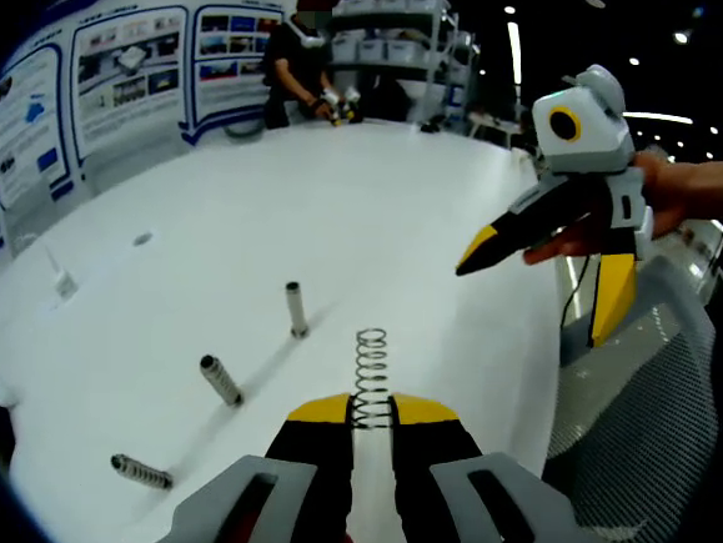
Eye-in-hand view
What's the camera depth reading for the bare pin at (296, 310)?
The bare pin at (296, 310) sits about 20.8 cm away.
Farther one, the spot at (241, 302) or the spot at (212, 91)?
The spot at (212, 91) lies farther out.
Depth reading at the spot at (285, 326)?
Roughly 23.7 cm.
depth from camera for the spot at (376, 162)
66.4 cm, roughly.
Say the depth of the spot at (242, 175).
Looks like 55.6 cm.
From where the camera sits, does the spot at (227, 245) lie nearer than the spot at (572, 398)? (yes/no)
no
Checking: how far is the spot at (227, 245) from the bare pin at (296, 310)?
It's about 19.3 cm.
